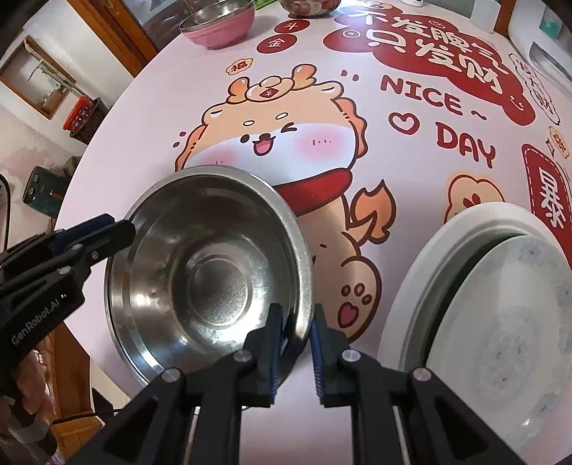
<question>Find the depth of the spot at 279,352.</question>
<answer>0.090 m</answer>
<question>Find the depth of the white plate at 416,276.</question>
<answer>0.125 m</answer>
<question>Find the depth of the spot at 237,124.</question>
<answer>0.212 m</answer>
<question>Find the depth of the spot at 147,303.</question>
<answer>0.156 m</answer>
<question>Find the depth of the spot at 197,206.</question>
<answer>0.156 m</answer>
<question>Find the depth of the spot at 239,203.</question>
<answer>0.147 m</answer>
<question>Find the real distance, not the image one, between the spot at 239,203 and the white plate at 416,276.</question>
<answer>0.119 m</answer>
